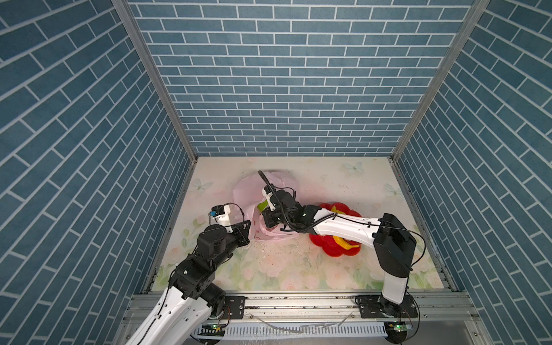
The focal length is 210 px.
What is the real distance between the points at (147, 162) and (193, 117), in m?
0.330
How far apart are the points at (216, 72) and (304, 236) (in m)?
0.796
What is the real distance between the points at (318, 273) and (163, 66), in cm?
105.2
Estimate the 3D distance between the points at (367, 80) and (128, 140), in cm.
97.5
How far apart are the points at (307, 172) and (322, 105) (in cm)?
35.6
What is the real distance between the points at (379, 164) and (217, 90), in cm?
94.8
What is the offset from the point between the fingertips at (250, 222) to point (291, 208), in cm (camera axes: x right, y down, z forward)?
14.2, -6.4, -9.2
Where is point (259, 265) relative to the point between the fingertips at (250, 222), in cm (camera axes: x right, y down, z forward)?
1.7, 19.8, 10.7
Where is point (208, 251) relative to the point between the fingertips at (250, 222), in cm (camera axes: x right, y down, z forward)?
-6.4, 2.3, -22.5
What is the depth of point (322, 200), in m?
1.050
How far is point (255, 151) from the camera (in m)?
1.252
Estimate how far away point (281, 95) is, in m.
0.977
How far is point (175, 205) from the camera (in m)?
1.079
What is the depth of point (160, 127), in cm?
95.2
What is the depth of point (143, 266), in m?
0.836
